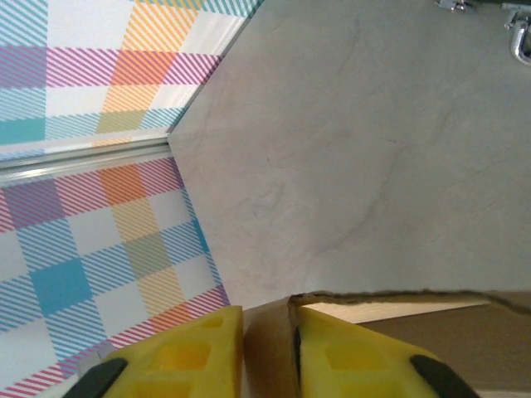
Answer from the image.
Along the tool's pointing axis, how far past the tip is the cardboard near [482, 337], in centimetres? 5.8
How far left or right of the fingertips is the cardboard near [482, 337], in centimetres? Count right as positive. 11.9
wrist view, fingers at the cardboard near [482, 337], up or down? down
